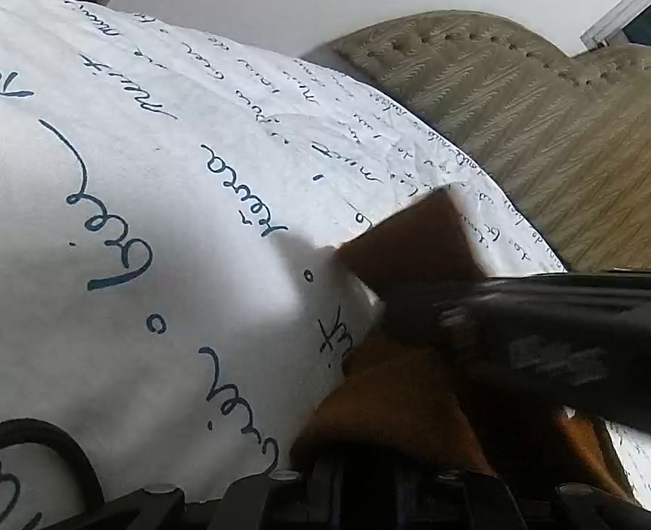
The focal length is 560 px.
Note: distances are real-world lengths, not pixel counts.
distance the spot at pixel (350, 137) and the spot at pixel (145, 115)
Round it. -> 10 inches.
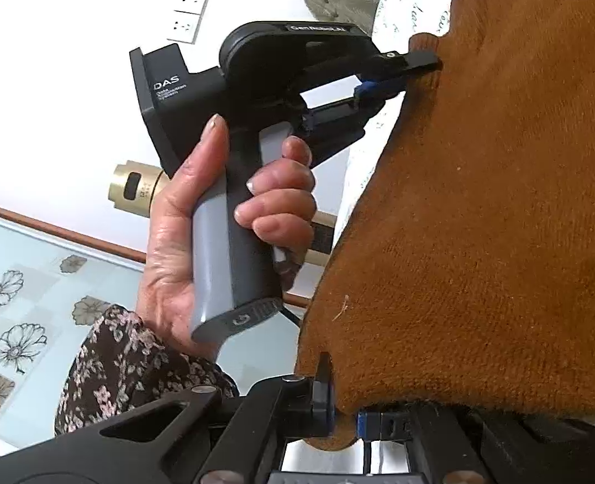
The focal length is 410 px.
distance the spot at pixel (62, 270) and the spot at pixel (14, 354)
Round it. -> 15 inches.
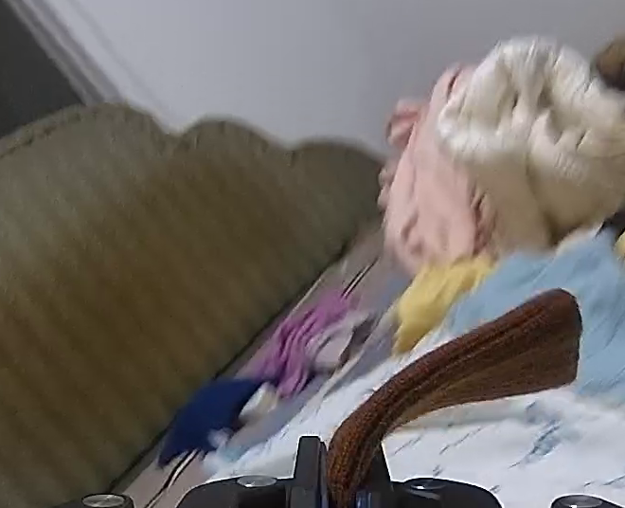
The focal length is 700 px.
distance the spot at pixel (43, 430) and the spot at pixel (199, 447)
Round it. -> 16 inches.
